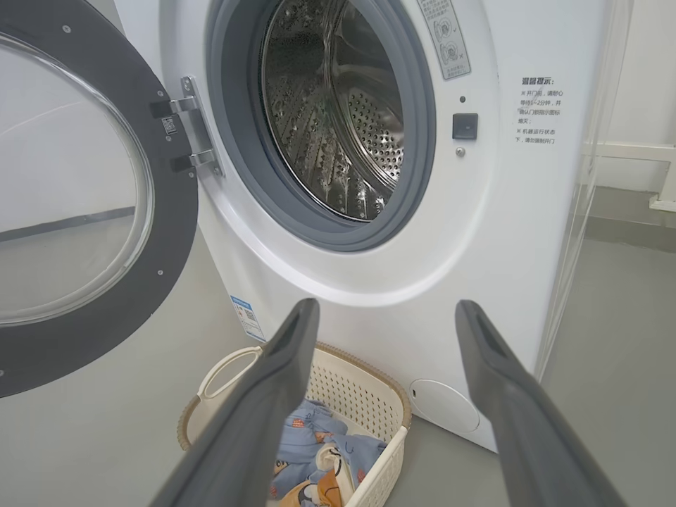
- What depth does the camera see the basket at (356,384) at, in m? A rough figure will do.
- About 0.53 metres.
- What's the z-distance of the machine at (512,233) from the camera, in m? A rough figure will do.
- About 0.30 metres.
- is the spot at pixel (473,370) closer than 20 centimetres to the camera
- Yes.
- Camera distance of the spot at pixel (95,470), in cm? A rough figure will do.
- About 58 centimetres.
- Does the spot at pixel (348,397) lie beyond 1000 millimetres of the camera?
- No.
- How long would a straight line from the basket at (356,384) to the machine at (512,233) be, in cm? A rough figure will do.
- About 35 centimetres.
